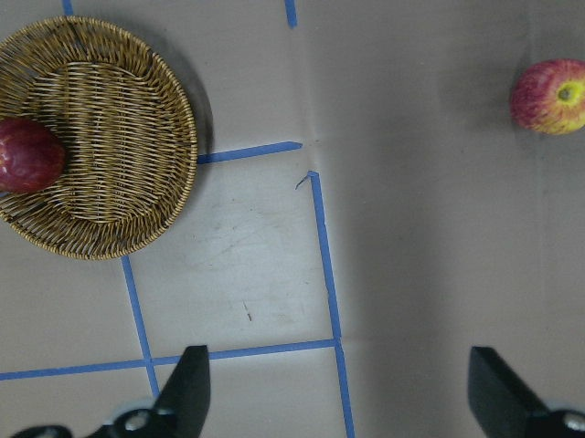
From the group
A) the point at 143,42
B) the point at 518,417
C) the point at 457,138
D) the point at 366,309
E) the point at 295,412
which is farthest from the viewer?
the point at 295,412

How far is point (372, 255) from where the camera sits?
1.599 feet

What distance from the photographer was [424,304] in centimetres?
49.7

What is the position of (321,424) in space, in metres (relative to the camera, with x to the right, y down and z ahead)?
(0.026, 0.260, 0.539)

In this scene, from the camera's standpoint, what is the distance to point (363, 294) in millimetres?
498

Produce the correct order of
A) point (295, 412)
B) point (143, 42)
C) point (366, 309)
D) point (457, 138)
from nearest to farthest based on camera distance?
1. point (143, 42)
2. point (457, 138)
3. point (366, 309)
4. point (295, 412)

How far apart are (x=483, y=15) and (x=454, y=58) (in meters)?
0.05

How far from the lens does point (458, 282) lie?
1.606 feet

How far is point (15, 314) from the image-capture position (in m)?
0.53

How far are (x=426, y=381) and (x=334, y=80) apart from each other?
0.37 m

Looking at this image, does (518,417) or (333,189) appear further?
(333,189)

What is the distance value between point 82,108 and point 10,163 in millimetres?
95

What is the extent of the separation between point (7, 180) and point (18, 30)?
0.501ft

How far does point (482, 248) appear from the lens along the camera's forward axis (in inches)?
18.86

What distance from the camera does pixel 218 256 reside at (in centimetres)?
49.9

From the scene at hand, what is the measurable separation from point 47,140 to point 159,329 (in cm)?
25.0

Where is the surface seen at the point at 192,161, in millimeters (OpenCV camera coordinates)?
(-110, -59, 434)

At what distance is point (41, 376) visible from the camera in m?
0.55

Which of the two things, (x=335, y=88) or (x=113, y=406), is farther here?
(x=113, y=406)

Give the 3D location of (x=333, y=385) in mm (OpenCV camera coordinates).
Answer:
(40, 206, 526)

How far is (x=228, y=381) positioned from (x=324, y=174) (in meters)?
0.28

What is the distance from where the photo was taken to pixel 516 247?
0.48 meters

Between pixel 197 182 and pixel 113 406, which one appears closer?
pixel 197 182
